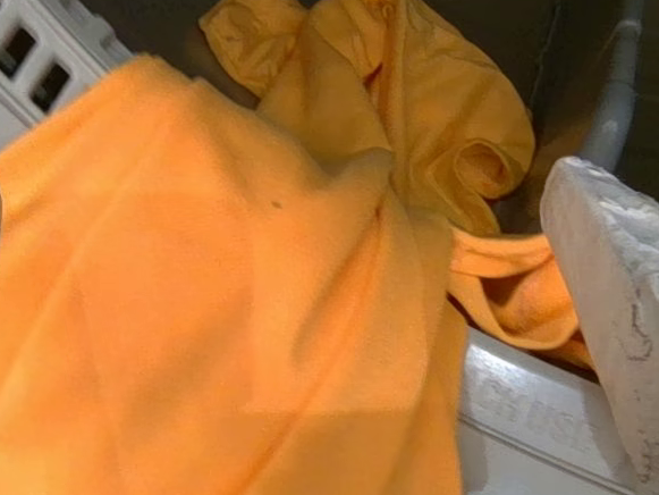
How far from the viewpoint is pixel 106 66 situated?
0.141 meters

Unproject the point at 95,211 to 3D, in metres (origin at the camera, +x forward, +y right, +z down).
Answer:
(0.140, -0.046, -0.007)

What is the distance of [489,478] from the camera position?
0.157 meters

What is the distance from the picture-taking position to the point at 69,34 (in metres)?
0.138

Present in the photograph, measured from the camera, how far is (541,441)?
16.0cm

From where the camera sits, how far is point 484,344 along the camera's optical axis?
0.164m

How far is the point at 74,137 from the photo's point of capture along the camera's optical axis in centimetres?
13.8

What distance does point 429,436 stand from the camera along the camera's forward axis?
0.148 metres

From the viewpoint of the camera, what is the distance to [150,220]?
14.2 cm

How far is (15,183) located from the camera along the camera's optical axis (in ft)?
0.447
